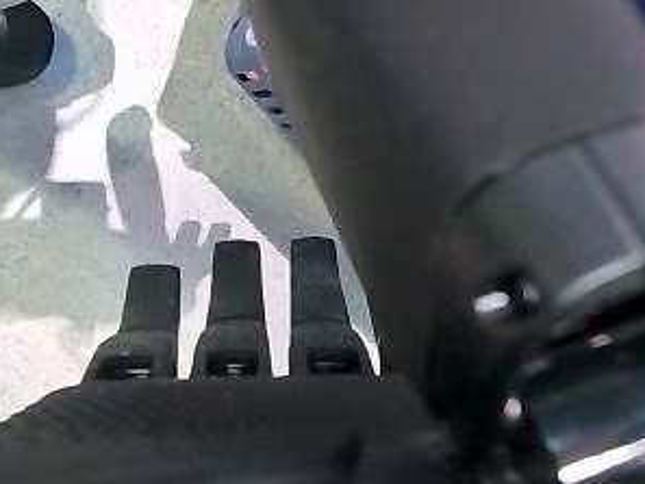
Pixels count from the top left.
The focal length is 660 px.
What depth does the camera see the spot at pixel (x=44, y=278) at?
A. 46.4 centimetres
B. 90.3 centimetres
A.
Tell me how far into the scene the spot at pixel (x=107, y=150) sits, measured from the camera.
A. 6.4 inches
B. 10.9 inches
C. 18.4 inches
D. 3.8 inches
C.
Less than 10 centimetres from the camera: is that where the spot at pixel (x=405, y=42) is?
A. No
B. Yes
B.
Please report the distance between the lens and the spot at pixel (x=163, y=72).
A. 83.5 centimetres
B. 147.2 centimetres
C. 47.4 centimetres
C.
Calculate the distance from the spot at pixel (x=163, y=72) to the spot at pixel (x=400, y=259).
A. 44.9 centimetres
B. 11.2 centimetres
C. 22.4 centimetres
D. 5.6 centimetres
A.
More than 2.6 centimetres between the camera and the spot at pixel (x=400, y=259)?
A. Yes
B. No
A.
